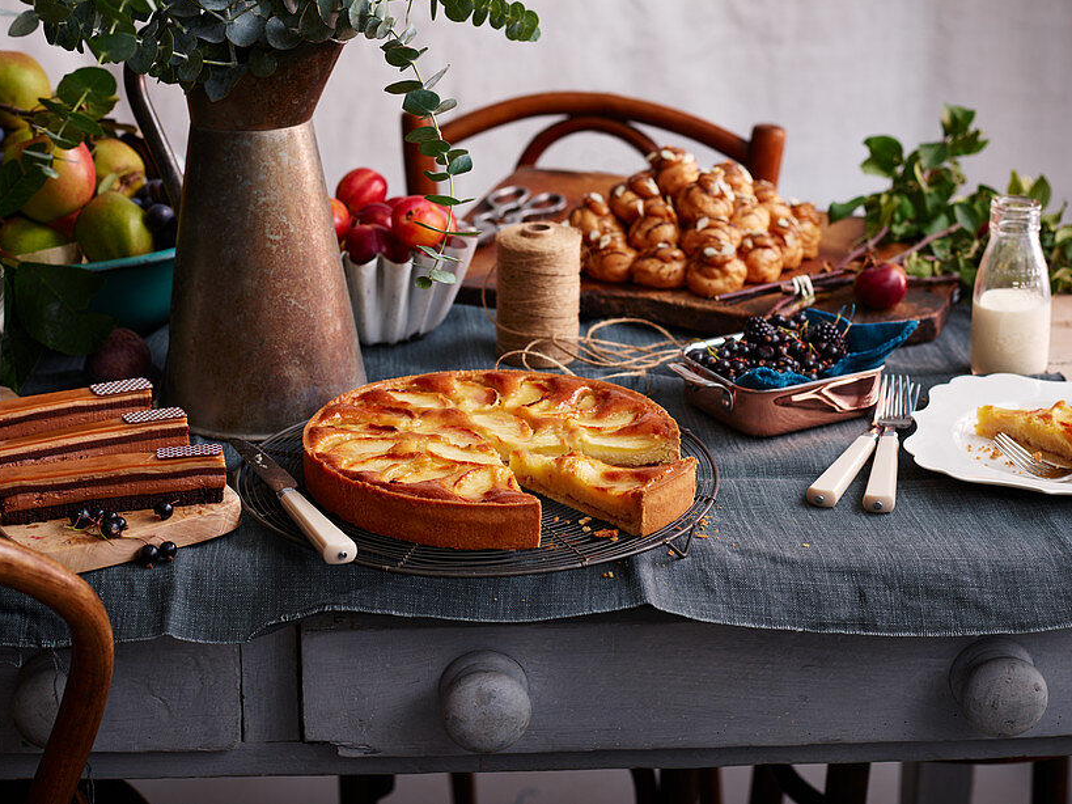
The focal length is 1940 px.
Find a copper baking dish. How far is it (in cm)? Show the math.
Position in the image: (774, 401)
Edge pixels: (686, 389), (871, 405)
Apparent size = √((871 - 686)² + (405 - 389)²) = 186 px
Real size ≈ 12.8 cm
Depth = focal length · real size / apparent size = 1940 · 12.8 / 186 = 133.5 cm
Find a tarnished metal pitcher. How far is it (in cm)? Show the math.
Position in the image: (257, 258)
Edge pixels: (251, 77), (259, 438)
Apparent size = √((259 - 251)² + (438 - 77)²) = 361 px
Real size ≈ 24.2 cm
Depth = focal length · real size / apparent size = 1940 · 24.2 / 361 = 130.0 cm
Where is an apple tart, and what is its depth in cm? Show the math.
Position in the image: (492, 455)
Edge pixels: (305, 457), (694, 460)
Apparent size = √((694 - 305)² + (460 - 457)²) = 389 px
Real size ≈ 24.9 cm
Depth = focal length · real size / apparent size = 1940 · 24.9 / 389 = 124.2 cm
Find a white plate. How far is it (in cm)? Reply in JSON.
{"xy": [991, 469], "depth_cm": 125.9}
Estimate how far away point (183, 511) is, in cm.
119.2
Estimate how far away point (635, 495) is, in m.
1.17
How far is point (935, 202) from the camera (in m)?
1.69
